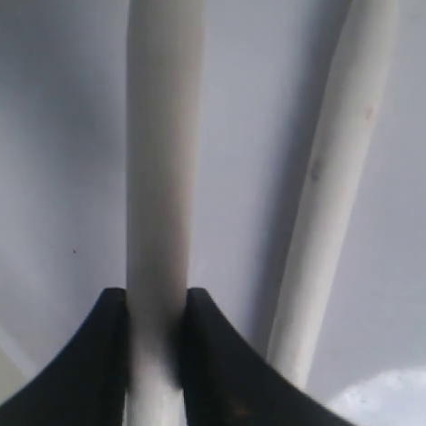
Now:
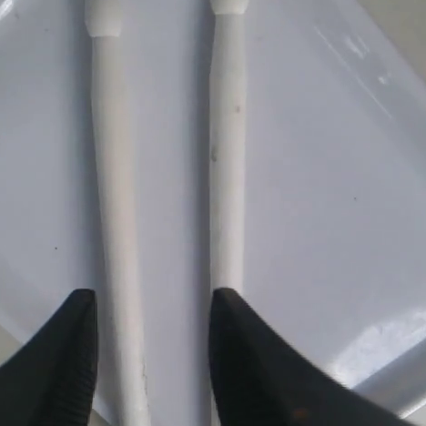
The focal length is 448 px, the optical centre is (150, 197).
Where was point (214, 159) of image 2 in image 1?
[313, 178]
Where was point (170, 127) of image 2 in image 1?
[260, 123]
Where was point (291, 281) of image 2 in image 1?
[378, 353]
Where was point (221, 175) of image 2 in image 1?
[318, 200]
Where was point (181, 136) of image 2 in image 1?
[273, 138]
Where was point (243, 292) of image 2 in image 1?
[310, 354]
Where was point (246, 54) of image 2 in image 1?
[398, 34]
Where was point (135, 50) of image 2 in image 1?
[233, 3]
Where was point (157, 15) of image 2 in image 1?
out of view
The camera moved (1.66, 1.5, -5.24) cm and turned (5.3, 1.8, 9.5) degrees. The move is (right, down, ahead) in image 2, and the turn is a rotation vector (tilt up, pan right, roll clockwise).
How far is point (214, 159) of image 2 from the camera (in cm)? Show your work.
In image 1: (313, 178)
Lens distortion: small
Corrected for the turn = (313, 178) rotated by (-5.3, -1.8, -9.5) degrees = (295, 194)
Parallax in x = 295 − 214 = 81 px
Pixels from centre = 295 − 150 = 145 px
Depth = (focal length × move right − pixels from centre × move ahead) / parallax = (448 × 1.66 − 145 × (-5.24)) / 81 = (743.68 − (-759.8)) / 81 = 1503.48 / 81 = 18.6 cm
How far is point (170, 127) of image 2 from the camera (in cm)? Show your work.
In image 1: (260, 123)
Lens distortion: small
Corrected for the turn = (260, 123) rotated by (-5.3, -1.8, -9.5) degrees = (234, 150)
Parallax in x = 234 − 170 = 64 px
Pixels from centre = 234 − 150 = 84 px
Depth = (focal length × move right − pixels from centre × move ahead) / parallax = (448 × 1.66 − 84 × (-5.24)) / 64 = (743.68 − (-440.16)) / 64 = 1183.84 / 64 = 18.5 cm
